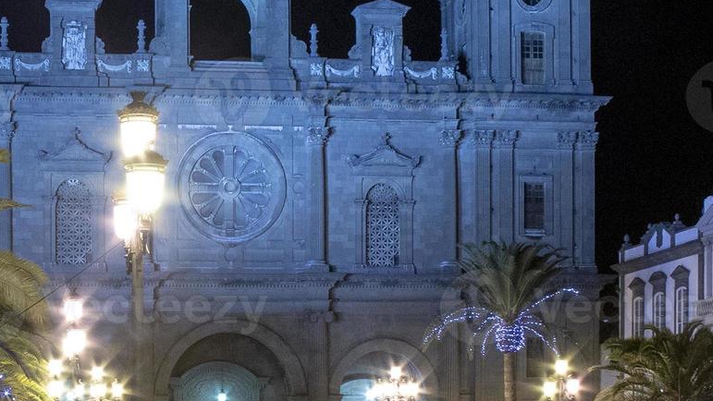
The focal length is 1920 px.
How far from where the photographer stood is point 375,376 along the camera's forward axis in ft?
220

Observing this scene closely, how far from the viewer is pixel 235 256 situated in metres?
66.2

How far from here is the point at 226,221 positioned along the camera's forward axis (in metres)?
66.7

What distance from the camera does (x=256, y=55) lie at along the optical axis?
66759mm

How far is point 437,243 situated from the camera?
6741 centimetres

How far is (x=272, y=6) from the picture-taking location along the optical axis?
65995mm

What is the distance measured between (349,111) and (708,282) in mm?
13442

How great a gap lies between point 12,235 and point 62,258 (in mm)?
1881

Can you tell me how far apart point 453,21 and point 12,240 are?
18.3 metres

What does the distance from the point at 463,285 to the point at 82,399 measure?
546 inches

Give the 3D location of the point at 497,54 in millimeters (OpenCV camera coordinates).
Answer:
(4901, -5102, 67350)

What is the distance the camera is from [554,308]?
67.2 meters

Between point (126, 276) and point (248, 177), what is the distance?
19.3ft

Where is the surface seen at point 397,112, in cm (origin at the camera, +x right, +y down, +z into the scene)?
(141, -308, 6729)

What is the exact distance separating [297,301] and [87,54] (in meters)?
11.1

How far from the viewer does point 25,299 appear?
30.9 m

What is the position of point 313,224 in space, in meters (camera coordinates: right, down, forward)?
(-1.47, 0.85, 66.55)

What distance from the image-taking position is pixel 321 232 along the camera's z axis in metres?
66.7
